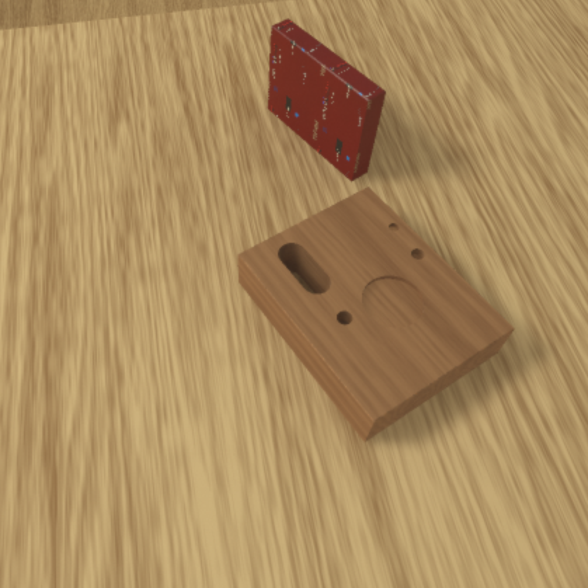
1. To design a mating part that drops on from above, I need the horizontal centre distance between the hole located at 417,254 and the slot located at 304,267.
7.2 centimetres
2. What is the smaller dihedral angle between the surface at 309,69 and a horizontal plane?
90 deg
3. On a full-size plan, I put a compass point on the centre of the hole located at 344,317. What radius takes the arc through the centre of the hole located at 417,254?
6.8 centimetres
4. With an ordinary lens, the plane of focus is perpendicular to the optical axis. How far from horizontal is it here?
34 deg
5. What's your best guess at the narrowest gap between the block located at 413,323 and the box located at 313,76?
3.3 centimetres
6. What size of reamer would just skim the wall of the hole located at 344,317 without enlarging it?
0.9 centimetres
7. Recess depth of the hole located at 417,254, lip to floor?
0.5 centimetres
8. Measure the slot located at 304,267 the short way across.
1.8 centimetres
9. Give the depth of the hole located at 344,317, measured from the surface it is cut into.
1.1 centimetres
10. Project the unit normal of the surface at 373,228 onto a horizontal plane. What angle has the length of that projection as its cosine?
90 deg
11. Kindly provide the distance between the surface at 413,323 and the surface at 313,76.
19.0 centimetres
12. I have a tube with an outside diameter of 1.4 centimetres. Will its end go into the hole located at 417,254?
no
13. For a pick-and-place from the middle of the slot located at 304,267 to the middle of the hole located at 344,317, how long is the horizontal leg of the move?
4.2 centimetres
